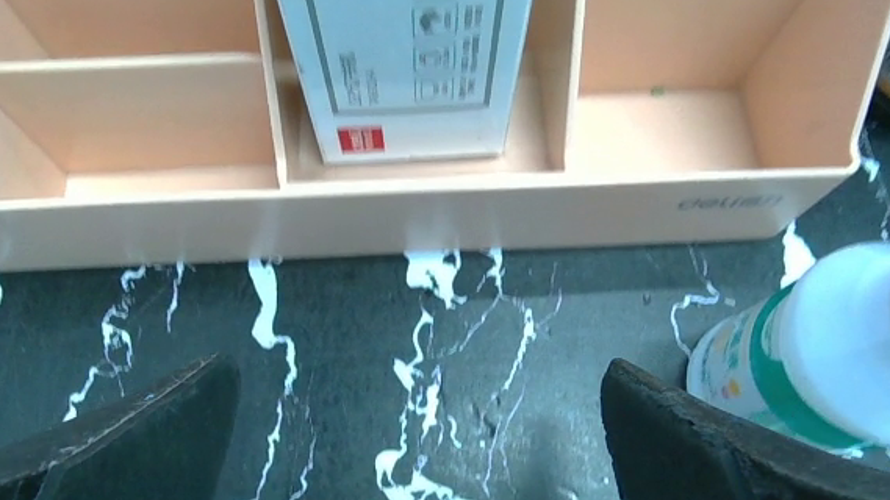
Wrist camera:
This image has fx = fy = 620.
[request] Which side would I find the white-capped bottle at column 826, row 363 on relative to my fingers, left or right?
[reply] The white-capped bottle at column 826, row 363 lies to the gripper's right.
